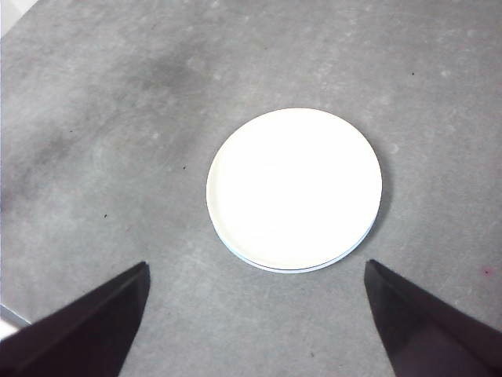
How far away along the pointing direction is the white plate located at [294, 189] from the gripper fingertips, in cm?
Around 30.1 cm.
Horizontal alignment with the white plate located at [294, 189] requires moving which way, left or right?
Right.
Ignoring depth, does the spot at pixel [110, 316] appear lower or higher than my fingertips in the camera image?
Lower.
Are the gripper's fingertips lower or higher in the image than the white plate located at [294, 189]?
Lower.
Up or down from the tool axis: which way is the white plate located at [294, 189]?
Down.
